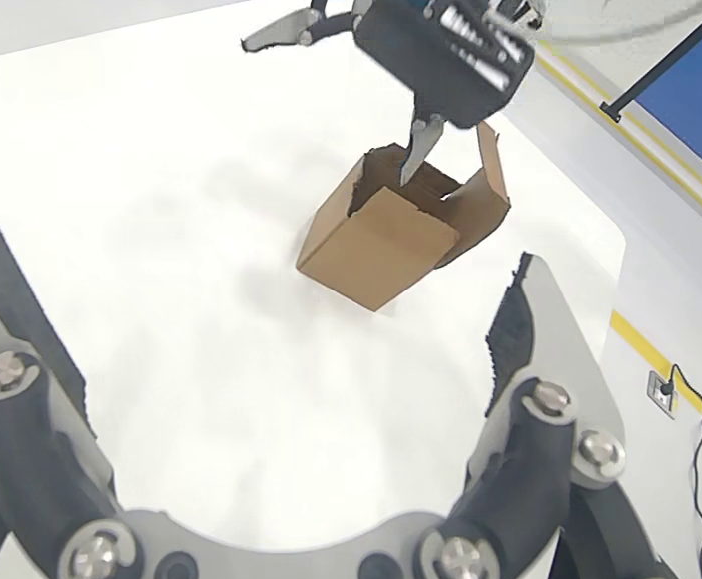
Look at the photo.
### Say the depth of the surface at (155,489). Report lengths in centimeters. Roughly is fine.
I'd estimate 27 centimeters.

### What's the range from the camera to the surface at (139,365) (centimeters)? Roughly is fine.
Its depth is about 29 centimeters.

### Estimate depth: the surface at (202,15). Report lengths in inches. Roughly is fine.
Around 19 inches.

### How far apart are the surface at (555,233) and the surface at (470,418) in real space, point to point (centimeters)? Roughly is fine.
The distance is about 34 centimeters.

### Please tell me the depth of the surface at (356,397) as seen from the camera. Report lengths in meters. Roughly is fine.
Around 0.38 meters.

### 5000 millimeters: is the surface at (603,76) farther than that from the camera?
no

